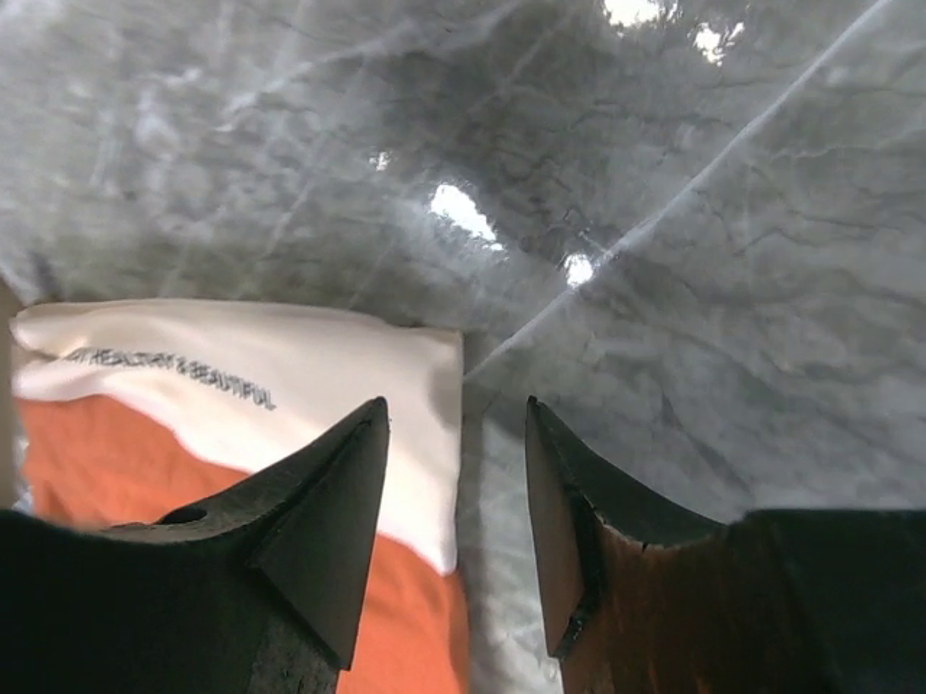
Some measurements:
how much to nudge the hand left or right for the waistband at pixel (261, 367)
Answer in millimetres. My estimate is 70 millimeters to the left.
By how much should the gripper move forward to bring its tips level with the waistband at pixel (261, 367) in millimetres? Roughly 39 millimeters.
